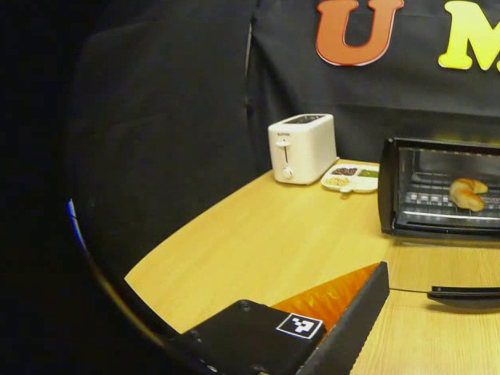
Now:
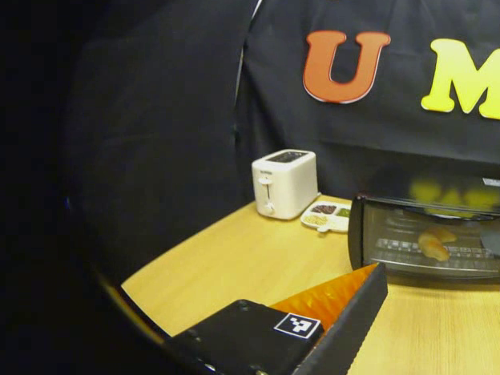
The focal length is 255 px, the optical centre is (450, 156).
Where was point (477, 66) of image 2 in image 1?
[492, 25]
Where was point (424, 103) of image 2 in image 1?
[441, 61]
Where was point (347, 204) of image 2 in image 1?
[368, 165]
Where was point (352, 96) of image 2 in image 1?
[368, 58]
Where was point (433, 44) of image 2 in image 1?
[447, 5]
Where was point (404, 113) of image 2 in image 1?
[421, 72]
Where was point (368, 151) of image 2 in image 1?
[386, 113]
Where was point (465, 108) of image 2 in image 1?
[483, 65]
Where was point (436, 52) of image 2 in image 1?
[450, 13]
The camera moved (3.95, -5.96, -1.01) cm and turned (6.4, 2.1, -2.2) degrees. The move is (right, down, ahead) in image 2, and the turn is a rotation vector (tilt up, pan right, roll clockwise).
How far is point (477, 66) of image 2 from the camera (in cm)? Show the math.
Same point in image 1: (492, 25)
Lens distortion: too large to triangulate
Depth ≈ 83.4 cm
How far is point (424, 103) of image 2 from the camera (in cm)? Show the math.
Same point in image 1: (441, 61)
Lens distortion: too large to triangulate
Depth ≈ 82.7 cm
